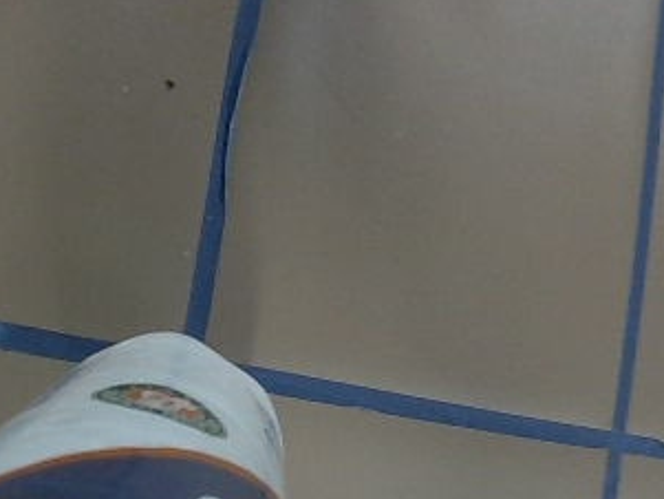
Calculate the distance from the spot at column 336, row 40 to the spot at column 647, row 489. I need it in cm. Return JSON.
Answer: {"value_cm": 28.0}
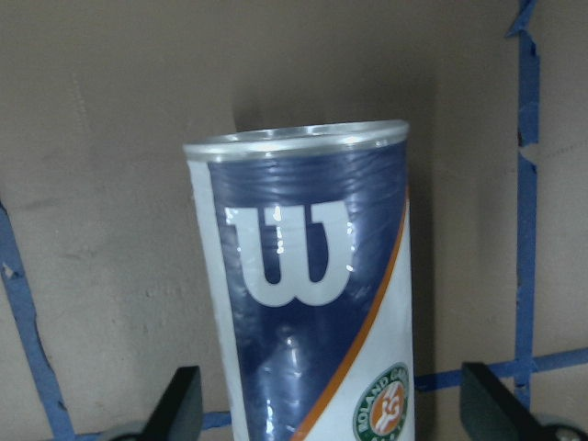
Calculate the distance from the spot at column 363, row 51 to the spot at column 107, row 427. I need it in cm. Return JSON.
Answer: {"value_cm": 21.4}
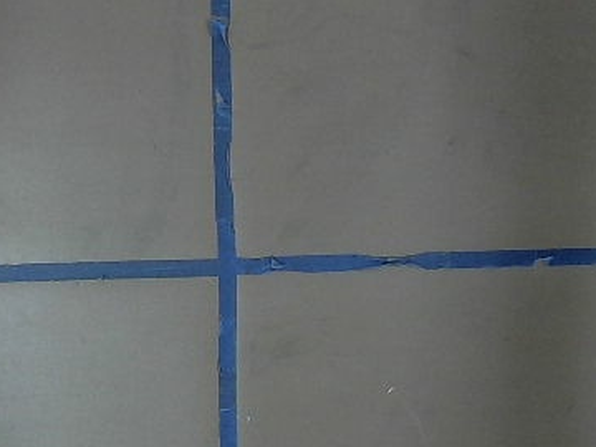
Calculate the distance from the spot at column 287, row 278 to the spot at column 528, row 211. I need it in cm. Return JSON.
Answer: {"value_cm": 14.0}
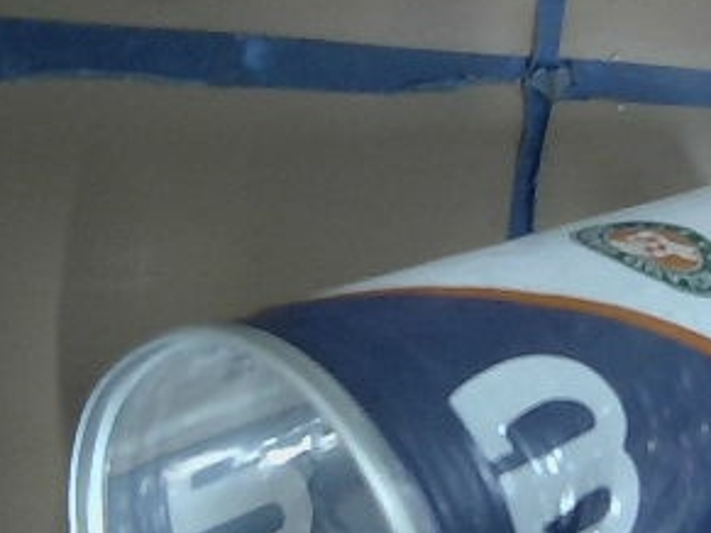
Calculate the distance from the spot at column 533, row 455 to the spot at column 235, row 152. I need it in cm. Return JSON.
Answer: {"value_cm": 9.7}
